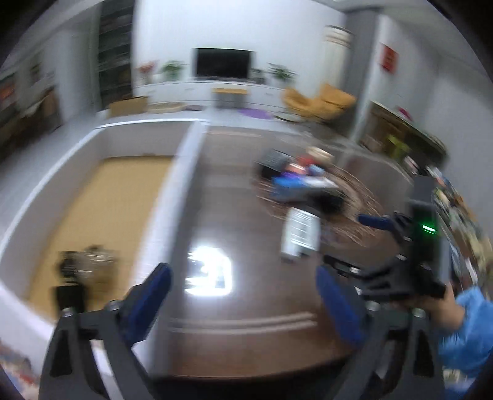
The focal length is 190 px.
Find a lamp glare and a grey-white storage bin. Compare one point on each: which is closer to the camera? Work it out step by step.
Lamp glare: at (209, 274), depth: about 25.2 cm
Grey-white storage bin: at (123, 191), depth: about 34.6 cm
Compare the depths: 25.2 < 34.6
Closer to the camera: lamp glare
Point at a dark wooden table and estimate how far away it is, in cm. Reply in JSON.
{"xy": [246, 338], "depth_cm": 19.4}
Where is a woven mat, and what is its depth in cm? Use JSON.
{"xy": [364, 209], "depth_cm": 40.4}
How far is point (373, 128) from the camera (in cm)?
225.8
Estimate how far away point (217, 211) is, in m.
0.339
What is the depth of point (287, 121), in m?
2.690
